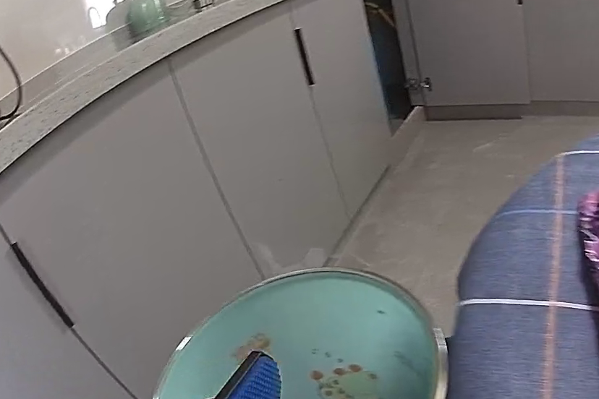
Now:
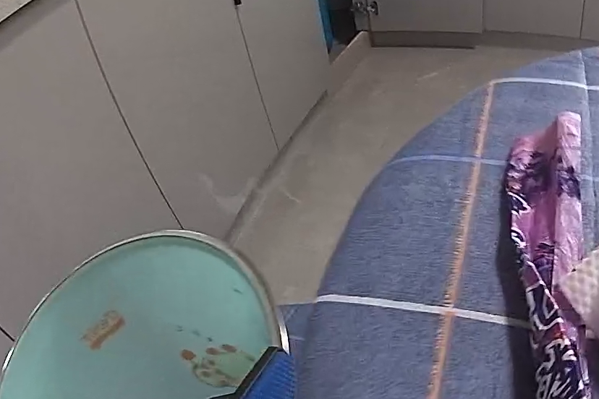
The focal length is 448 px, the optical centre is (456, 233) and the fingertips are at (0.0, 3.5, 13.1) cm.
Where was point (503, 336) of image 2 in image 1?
[588, 316]
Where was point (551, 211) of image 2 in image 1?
out of view
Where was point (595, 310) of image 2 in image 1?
out of view
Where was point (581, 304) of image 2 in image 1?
out of view
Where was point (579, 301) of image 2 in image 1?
out of view
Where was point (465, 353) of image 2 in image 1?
[566, 327]
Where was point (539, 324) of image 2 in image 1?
out of view
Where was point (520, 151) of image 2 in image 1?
[587, 203]
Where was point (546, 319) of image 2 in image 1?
out of view
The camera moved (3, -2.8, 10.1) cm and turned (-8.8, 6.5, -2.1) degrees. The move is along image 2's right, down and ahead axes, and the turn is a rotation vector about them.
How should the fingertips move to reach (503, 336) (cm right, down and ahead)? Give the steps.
In image 1: (588, 316)
Lens distortion: small
Without the rotation = (588, 316) rotated by (8.8, -6.5, 2.1) degrees = (531, 249)
Disparity in y = 249 - 336 = -87 px
Pixels from centre = 249 - 233 = 16 px
Depth = (focal length * move down - pixels from centre * move ahead) / disparity = (448 * (-2.8) - 16 * 10.1) / (-87) = (-1254.4 - 161.6) / (-87) = -1416 / (-87) = 16.3 cm
Right of the camera = (x - centre x) * depth / focal length = (503 - 456) * 16.3 / 448 = 1.7 cm
Down from the camera = (y - centre y) * depth / focal length = (336 - 233) * 16.3 / 448 = 3.7 cm
Offset = (right, down, depth) - fingertips = (1.7, 3.7, 16.3) - (0.0, 3.5, 13.1) = (1.7, 0.2, 3.2) cm
Between the fingers? no
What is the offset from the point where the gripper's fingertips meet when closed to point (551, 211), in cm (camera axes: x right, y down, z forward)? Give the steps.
In image 1: out of view, so can't triangulate
Estimated depth ≈ 18.9 cm
Right of the camera = (x - centre x) * depth / focal length = (551 - 456) * 18.9 / 448 = 4.0 cm
Down from the camera = (y - centre y) * depth / focal length = (211 - 233) * 18.9 / 448 = -0.9 cm
Offset = (right, down, depth) - fingertips = (4.0, -0.9, 18.9) - (0.0, 3.5, 13.1) = (4.0, -4.4, 5.8) cm
Between the fingers? no
